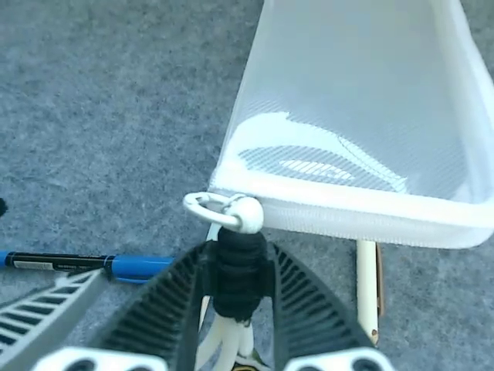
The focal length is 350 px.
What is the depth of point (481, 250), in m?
0.198
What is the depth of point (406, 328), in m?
0.191
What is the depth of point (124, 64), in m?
0.273
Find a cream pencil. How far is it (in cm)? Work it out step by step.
Position in the image: (367, 290)
Opposite edges: (356, 292), (382, 292)
Apparent span = 382 - 356 = 26 px
Real span: about 1.5 cm
Depth = focal length * real span / apparent span = 350 * 1.5 / 26 = 20.2 cm
